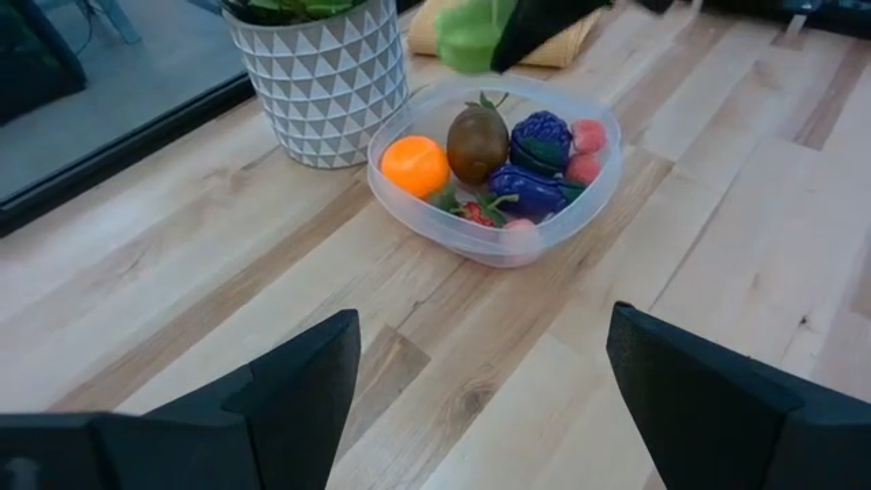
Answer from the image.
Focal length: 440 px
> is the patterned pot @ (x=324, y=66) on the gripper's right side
No.
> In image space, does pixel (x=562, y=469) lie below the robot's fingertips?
Yes.
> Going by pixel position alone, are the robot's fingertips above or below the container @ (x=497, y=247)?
Below.
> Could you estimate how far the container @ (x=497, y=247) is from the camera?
28.1 cm.
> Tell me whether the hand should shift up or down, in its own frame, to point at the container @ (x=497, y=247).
Down.
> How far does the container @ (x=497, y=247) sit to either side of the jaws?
Right: 2.6 cm.
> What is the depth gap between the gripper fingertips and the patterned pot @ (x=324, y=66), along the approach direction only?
25.0 cm.
